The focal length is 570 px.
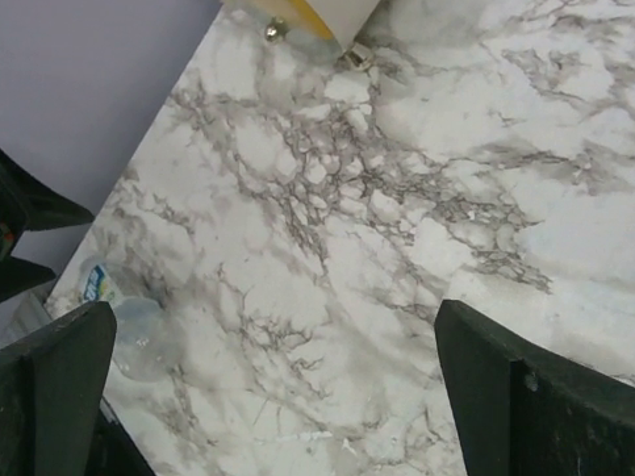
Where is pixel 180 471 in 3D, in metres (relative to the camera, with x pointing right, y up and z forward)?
(-0.141, -0.240, 0.577)

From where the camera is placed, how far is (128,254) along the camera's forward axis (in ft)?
2.351

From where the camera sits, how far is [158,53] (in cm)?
76.6

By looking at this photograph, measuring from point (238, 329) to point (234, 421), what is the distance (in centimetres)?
9.1

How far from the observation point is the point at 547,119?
474 millimetres

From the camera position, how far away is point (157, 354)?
592mm

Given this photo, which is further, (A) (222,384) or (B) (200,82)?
(B) (200,82)

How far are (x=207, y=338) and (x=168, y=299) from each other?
0.081 metres

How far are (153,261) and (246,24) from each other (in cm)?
31.8

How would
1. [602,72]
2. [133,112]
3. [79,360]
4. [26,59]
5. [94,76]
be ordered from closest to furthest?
1. [79,360]
2. [602,72]
3. [26,59]
4. [94,76]
5. [133,112]

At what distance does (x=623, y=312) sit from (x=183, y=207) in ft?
1.568

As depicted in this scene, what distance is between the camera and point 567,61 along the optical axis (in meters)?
0.479

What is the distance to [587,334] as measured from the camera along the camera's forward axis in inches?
16.34

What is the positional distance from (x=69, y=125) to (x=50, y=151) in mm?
42

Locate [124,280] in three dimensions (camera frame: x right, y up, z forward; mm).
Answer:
(-222, -49, 643)

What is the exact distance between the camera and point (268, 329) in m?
0.568

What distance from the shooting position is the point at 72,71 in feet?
2.302

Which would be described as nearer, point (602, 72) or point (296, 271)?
point (602, 72)

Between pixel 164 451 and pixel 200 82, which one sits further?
pixel 200 82

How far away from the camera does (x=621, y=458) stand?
66 millimetres

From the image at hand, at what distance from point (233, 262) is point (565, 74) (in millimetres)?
366

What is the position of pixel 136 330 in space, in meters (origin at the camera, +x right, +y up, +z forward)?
(-0.190, -0.097, 0.587)

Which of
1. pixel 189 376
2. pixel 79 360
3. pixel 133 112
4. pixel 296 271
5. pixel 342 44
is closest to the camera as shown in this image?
pixel 79 360
